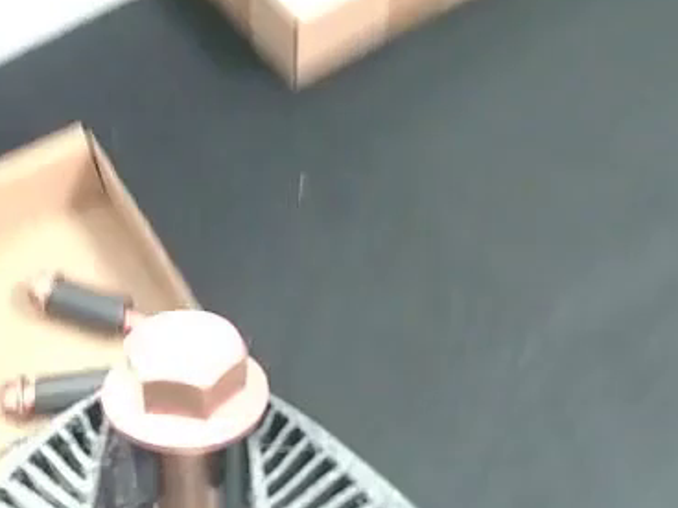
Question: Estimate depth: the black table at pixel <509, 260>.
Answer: Roughly 47.4 cm.

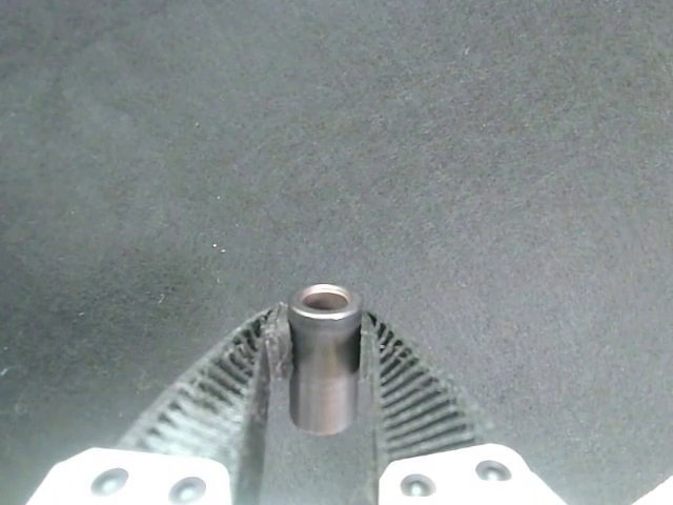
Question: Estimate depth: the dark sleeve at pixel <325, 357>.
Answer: Roughly 12.1 cm.

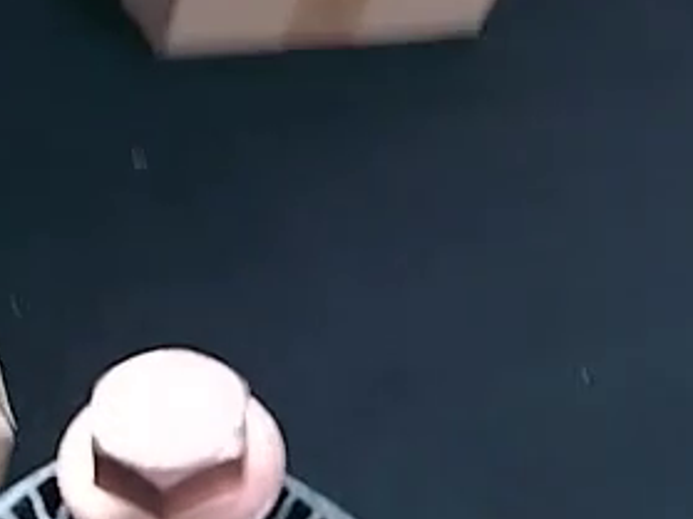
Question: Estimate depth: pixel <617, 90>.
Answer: Roughly 56.4 cm.

